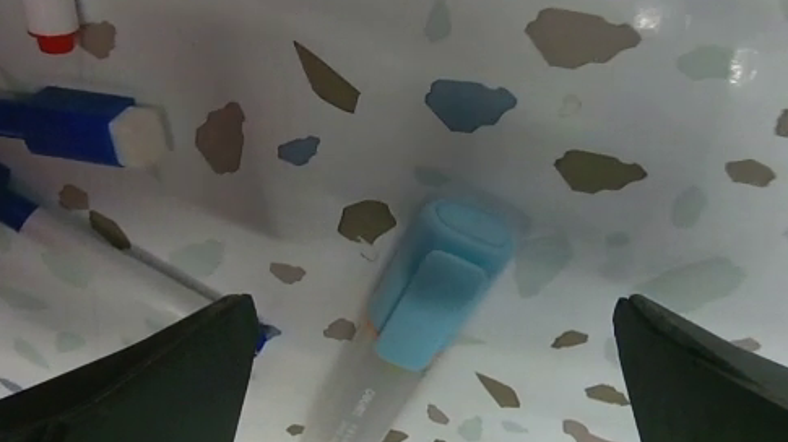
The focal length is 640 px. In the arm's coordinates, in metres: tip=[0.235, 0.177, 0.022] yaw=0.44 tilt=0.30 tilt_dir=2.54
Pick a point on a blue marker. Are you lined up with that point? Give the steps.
Blue marker: pixel (452, 254)
Spot straight below the gripper: (433, 307)
Gap right in the picture ≈ 0.005 m
Gap up in the picture ≈ 0.014 m
Picture right, in the arm's axes = (cos(yaw), sin(yaw)) = (cos(0.44), sin(0.44)) = (0.905, 0.426)
Picture up, in the arm's axes = (-sin(yaw), cos(yaw)) = (-0.426, 0.905)
Move = gap right · picture right + gap up · picture up = 0.005 · (0.905, 0.426) + 0.014 · (-0.426, 0.905) = (-0.001, 0.015) m
New position = tip + move = (0.235, 0.177) + (-0.001, 0.015) = (0.234, 0.192) m
Length of the move = √((-0.001)² + 0.015²) = 0.015 m
Lined up (within 0.02 m)? 0.015 < 0.02, so yes
